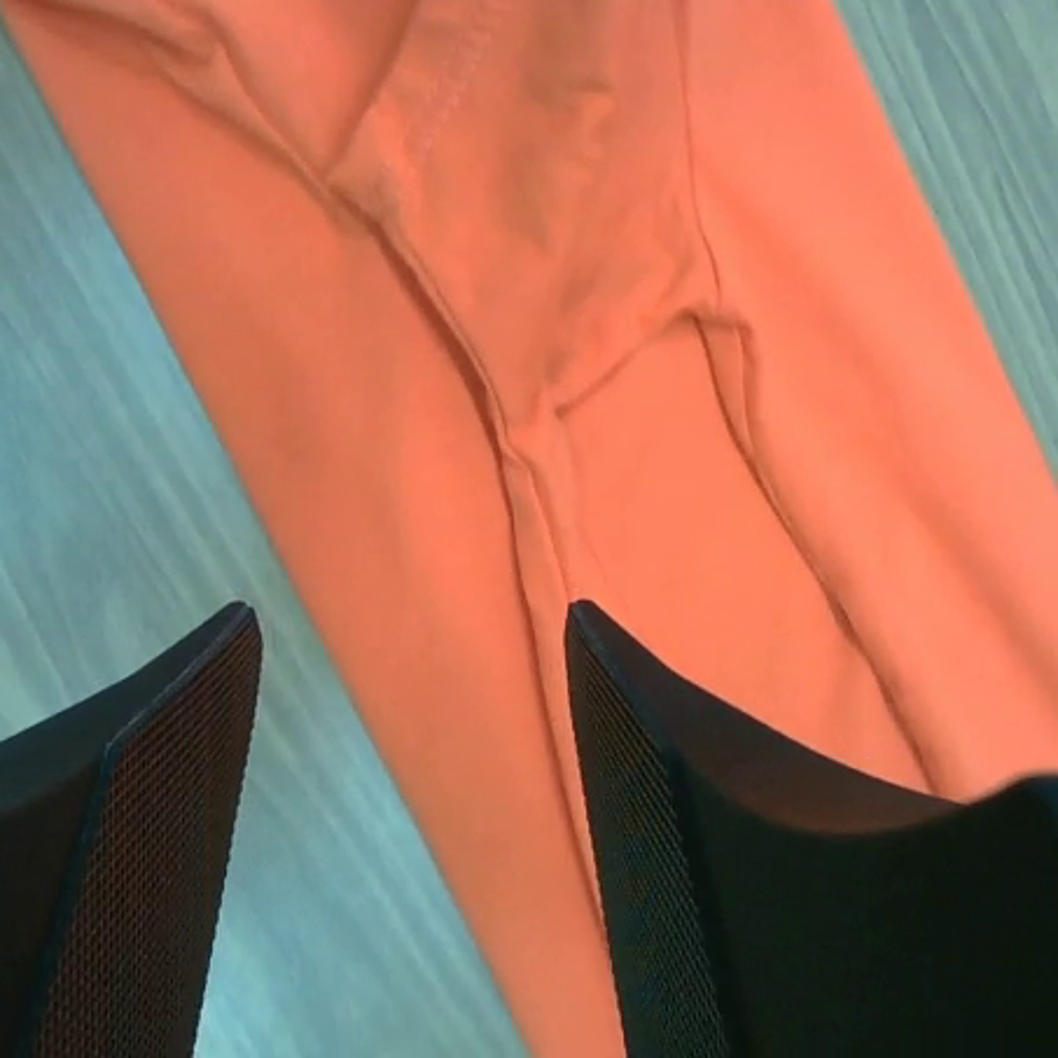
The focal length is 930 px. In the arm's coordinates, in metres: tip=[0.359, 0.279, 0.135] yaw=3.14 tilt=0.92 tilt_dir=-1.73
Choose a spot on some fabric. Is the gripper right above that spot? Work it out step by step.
Fabric: at (533, 241)
Where the gripper would land: (342, 585)
Offset right in the picture ≈ 0.055 m
Offset up in the picture ≈ 0.098 m
Picture right, in the arm's axes = (cos(yaw), sin(yaw)) = (cos(3.14), sin(3.14)) = (-1.000, 0.002)
Picture up, in the arm's axes = (-sin(yaw), cos(yaw)) = (-0.002, -1.000)
Move = offset right · picture right + offset up · picture up = 0.055 · (-1.000, 0.002) + 0.098 · (-0.002, -1.000) = (-0.055, -0.098) m
Target = tip + move = (0.359, 0.279) + (-0.055, -0.098) = (0.304, 0.181) m
Length of the move = √((-0.055)² + (-0.098)²) = 0.112 m
Lined up (within 0.02 m)? 0.112 ≥ 0.02, so no
